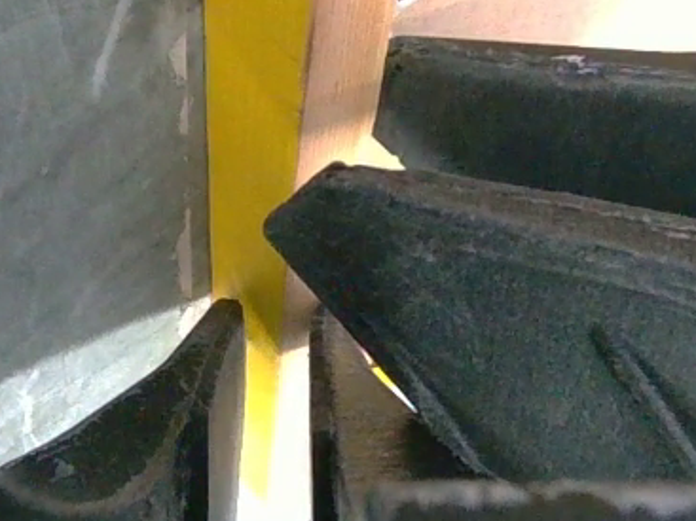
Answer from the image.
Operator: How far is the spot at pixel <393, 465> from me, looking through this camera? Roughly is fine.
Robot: I'd say 8 centimeters.
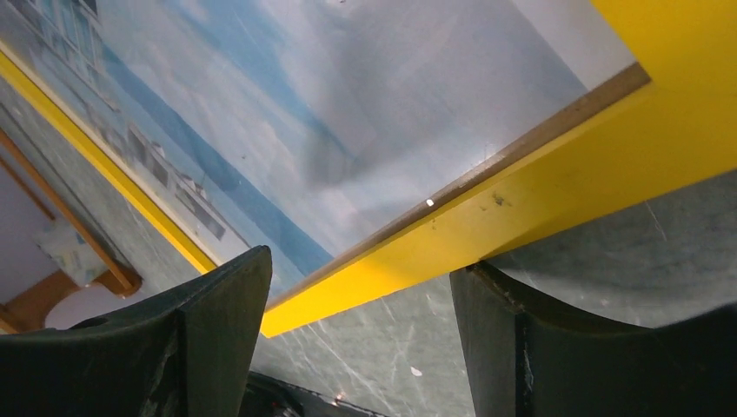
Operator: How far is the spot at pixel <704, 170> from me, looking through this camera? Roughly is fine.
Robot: I'd say 8 centimeters.
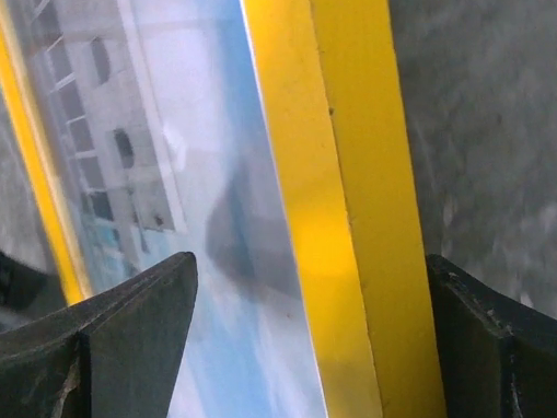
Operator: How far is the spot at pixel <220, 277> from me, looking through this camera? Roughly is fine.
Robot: I'd say 19 centimeters.
